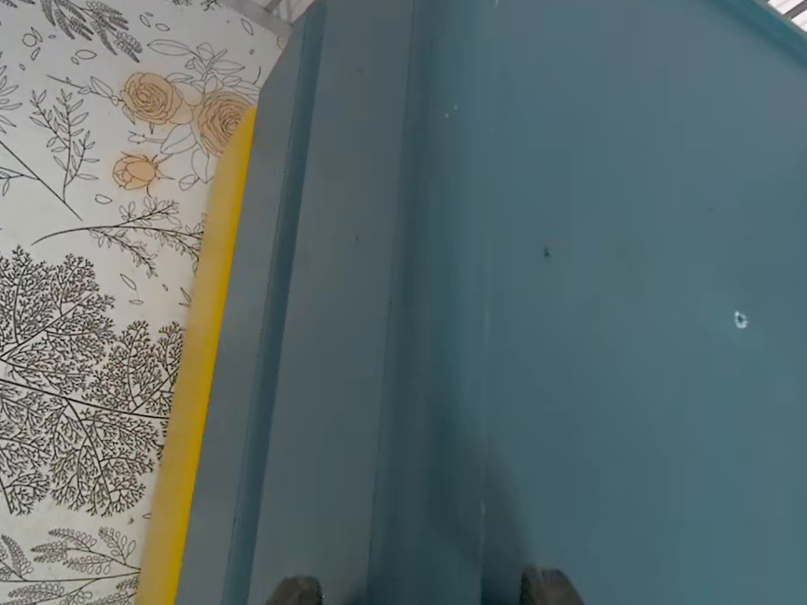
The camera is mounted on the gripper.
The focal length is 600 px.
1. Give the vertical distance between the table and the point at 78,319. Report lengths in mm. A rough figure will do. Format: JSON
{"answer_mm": 0}
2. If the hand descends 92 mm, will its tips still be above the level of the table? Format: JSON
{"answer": true}
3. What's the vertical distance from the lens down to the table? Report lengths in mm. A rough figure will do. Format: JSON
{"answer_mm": 302}
